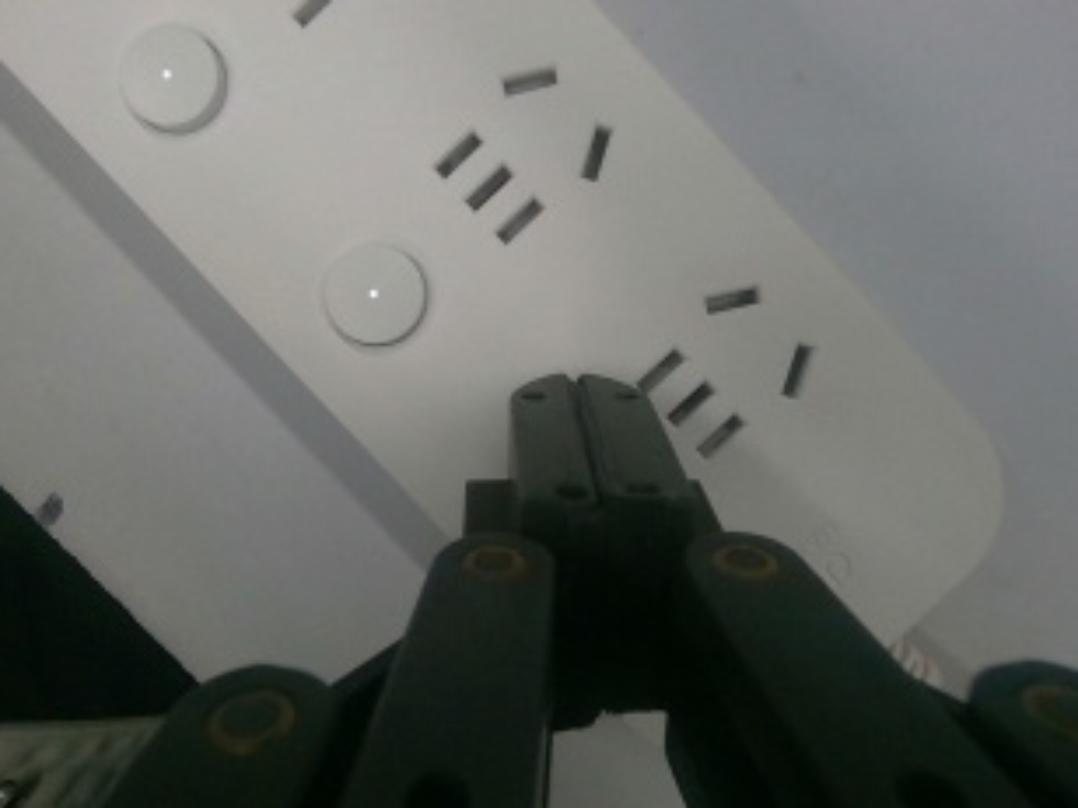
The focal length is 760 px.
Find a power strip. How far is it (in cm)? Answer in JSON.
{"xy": [404, 145], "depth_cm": 10.7}
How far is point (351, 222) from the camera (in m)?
0.11
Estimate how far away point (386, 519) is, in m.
0.14
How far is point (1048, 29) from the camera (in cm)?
13.5
